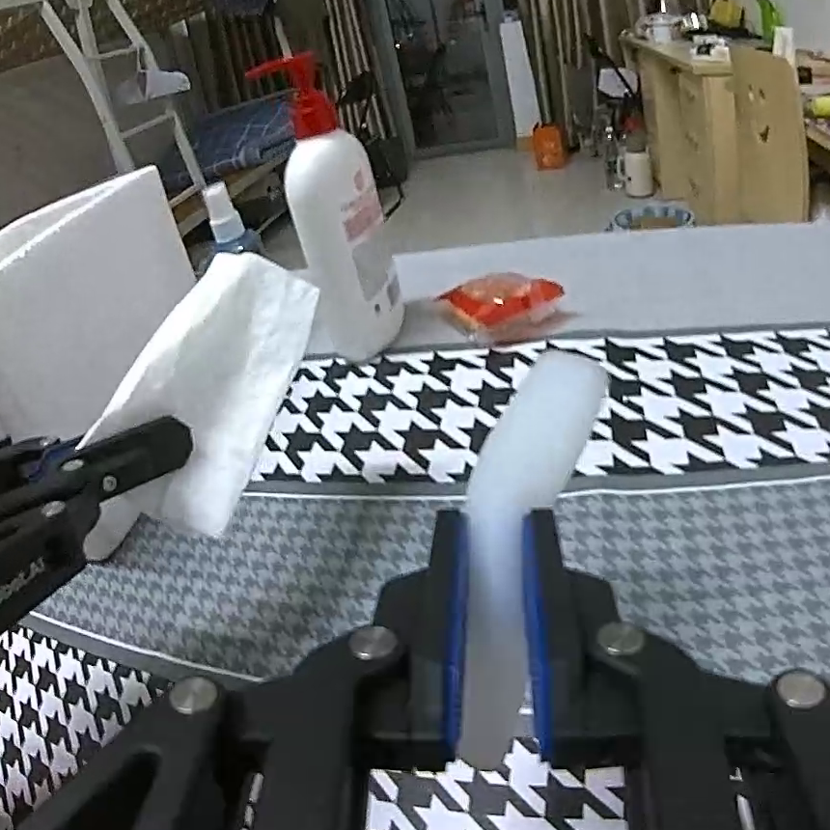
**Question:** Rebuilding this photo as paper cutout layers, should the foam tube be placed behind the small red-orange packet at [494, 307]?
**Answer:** no

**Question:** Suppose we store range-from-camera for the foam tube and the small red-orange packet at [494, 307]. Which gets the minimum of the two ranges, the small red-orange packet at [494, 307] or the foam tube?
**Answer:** the foam tube

